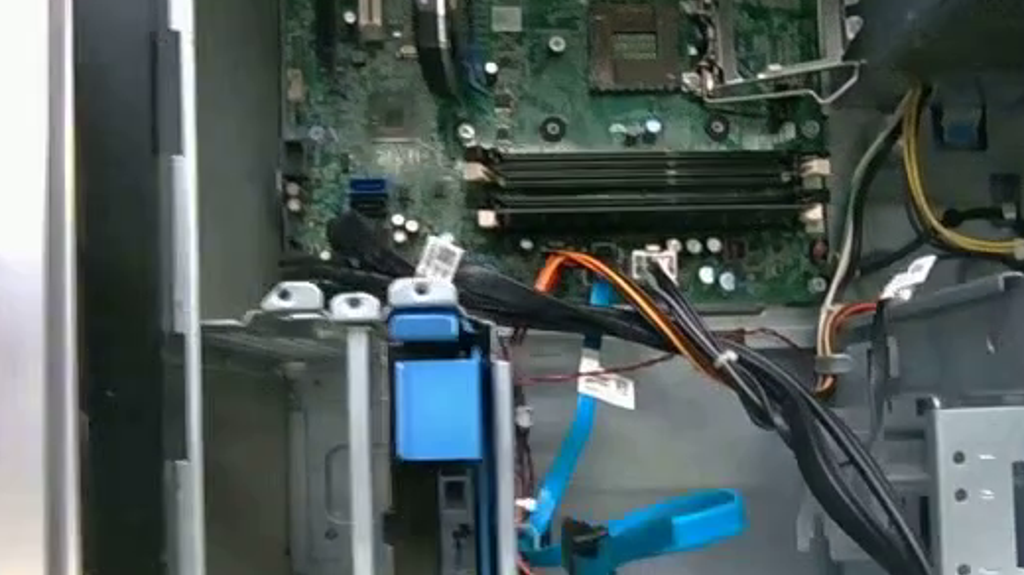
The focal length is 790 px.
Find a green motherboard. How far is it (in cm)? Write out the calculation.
Position in the image: (497, 73)
Edge pixels: (284, 105), (820, 105)
Apparent span = 820 - 284 = 536 px
Actual span: about 24.0 cm
Depth = focal length * actual span / apparent span = 790 * 24.0 / 536 = 35.4 cm
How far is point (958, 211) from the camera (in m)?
0.37
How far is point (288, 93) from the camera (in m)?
0.34
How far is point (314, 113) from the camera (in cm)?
34.6
